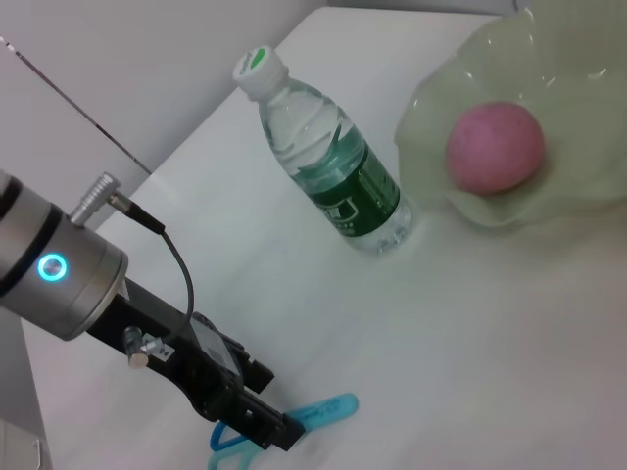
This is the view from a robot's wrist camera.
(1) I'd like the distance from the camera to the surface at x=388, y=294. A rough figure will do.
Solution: 17 inches.
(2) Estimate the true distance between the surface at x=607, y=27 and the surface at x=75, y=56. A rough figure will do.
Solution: 24 inches.
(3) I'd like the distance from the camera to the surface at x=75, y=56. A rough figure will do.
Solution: 30 inches.
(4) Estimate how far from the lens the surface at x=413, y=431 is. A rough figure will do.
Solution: 14 inches.
